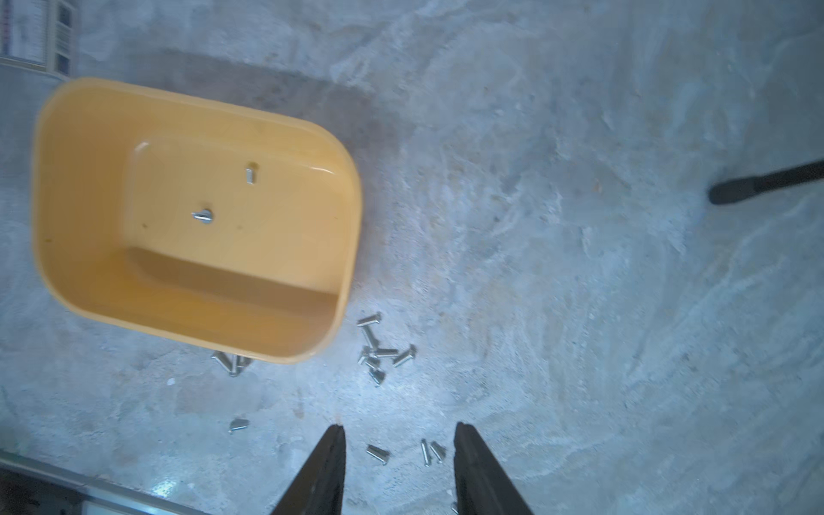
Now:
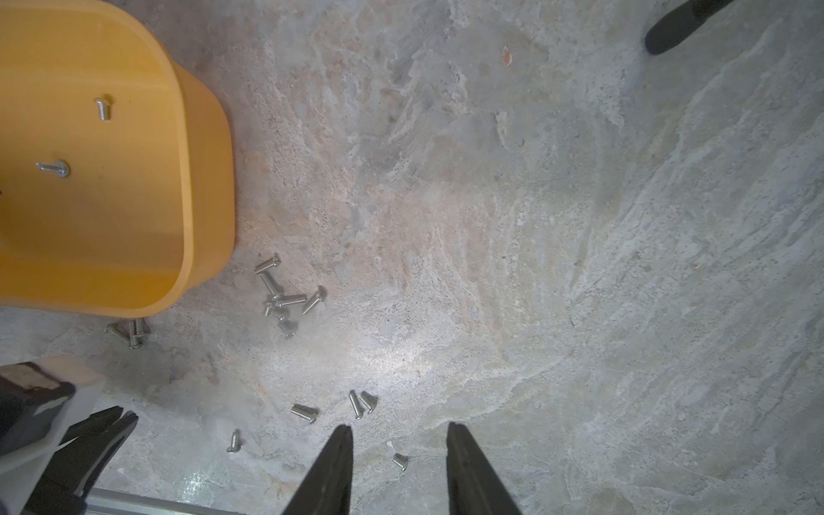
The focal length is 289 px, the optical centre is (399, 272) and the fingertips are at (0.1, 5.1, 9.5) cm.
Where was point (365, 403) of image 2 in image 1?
[434, 452]
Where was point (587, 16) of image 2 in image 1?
[664, 166]
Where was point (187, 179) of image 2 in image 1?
[352, 257]
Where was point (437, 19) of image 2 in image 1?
[545, 150]
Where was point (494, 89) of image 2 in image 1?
[583, 209]
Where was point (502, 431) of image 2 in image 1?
[553, 493]
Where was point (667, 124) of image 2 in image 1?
[719, 256]
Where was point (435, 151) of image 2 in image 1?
[528, 249]
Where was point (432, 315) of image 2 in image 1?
[506, 383]
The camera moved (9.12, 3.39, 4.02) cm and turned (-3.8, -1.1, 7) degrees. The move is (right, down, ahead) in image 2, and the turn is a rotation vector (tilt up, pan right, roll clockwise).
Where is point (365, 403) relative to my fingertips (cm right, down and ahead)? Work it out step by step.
Match in image 1: (434, 452)
Lens distortion: small
With the camera's turn undone = (434, 452) rotated by (3.8, 1.1, -7) degrees = (458, 421)
Disparity in x = 458 - 365 = 93 px
Pixels from centre = 458 - 399 = 59 px
Depth = (focal length · move right - pixels from centre · move ahead) / disparity = (289 · 9.12 - 59 · 4.02) / 93 = (2635.68 - 237.18) / 93 = 2398.5 / 93 = 25.8 cm
Right of the camera ≈ -3.1 cm
Down from the camera ≈ 10.9 cm
Offset = (right, down, depth) - fingertips = (-3.1, 10.9, 25.8) - (0.1, 5.1, 9.5) = (-3.2, 5.8, 16.3) cm
Would the fingertips close on that exact spot? no
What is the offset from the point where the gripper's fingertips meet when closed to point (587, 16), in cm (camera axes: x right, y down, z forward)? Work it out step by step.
Match in image 1: (664, 166)
Lens distortion: small, but non-square pixels can throw off triangulation
Depth ≈ 19.5 cm
Right of the camera ≈ 12.7 cm
Down from the camera ≈ -16.1 cm
Offset = (right, down, depth) - fingertips = (12.7, -16.1, 19.5) - (0.1, 5.1, 9.5) = (12.6, -21.2, 10.0) cm
Would the fingertips close on that exact spot? no
